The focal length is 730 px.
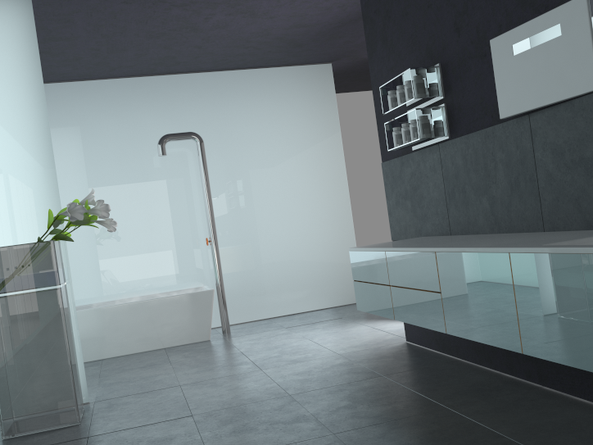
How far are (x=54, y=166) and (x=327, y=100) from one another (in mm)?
5498

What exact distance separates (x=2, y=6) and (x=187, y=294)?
4240 millimetres

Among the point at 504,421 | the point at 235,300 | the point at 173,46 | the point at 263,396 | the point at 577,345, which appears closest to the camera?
the point at 577,345

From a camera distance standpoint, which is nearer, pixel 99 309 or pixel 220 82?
pixel 99 309

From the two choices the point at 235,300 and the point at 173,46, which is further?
the point at 235,300

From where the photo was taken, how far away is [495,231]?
5.27 meters

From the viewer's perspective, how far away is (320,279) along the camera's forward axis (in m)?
11.2

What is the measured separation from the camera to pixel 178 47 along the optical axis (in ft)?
30.9

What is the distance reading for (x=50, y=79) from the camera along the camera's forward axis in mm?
10236

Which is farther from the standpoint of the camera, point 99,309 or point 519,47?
point 99,309

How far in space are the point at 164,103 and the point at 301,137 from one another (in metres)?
2.10

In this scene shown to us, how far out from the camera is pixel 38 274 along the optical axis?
232 inches

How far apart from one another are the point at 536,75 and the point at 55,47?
6.20m

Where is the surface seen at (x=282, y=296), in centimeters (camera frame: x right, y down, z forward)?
(-20, 112, 1105)

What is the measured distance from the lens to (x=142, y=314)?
9420 millimetres

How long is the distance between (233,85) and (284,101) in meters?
0.80

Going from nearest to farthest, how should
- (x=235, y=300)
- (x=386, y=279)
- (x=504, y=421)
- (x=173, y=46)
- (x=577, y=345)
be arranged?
(x=577, y=345) < (x=504, y=421) < (x=386, y=279) < (x=173, y=46) < (x=235, y=300)

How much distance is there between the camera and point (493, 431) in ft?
13.6

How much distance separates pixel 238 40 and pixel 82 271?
12.8 ft

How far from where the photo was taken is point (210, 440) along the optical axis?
488 cm

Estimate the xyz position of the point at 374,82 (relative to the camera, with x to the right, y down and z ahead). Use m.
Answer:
(0.79, -1.42, 7.33)

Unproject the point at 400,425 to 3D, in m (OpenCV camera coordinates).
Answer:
(0.66, 1.29, 4.55)

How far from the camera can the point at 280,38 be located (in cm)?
953
